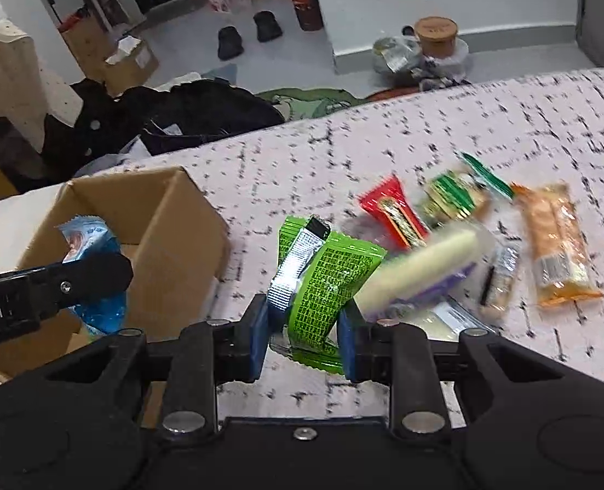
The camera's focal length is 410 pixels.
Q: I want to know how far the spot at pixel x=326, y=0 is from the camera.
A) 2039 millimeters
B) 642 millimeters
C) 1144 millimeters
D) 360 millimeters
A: C
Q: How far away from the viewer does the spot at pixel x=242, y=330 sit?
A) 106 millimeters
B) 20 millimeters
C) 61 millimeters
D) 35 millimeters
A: A
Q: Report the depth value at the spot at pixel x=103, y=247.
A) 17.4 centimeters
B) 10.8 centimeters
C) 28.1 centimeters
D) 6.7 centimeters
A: A
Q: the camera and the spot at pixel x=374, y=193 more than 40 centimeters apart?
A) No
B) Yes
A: A
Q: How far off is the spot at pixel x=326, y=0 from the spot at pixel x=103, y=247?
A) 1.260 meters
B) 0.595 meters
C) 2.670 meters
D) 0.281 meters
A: A
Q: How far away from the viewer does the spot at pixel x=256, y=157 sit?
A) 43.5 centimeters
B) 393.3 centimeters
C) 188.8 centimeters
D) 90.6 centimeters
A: A
